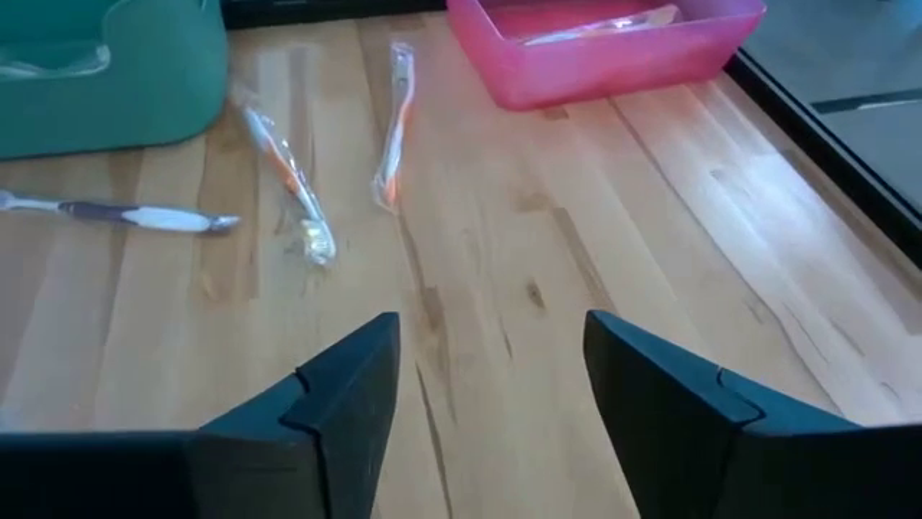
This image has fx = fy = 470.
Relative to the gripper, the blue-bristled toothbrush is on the left.
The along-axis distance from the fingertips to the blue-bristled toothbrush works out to 21.2 cm.
